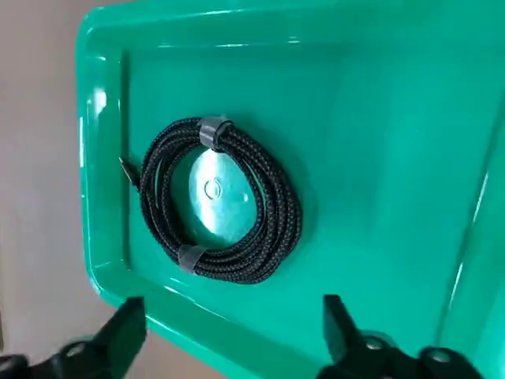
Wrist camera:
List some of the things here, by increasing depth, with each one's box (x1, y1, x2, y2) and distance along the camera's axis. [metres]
green plastic tray: [77, 0, 505, 378], 0.174 m
black braided cable: [125, 118, 302, 284], 0.206 m

